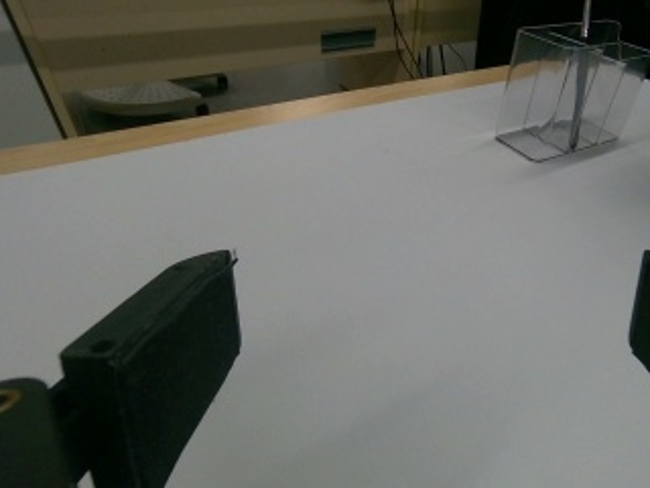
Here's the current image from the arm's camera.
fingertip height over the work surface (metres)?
0.111 m.
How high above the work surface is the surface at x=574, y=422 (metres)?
0.000 m.
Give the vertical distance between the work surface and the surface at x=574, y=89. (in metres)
0.066 m.
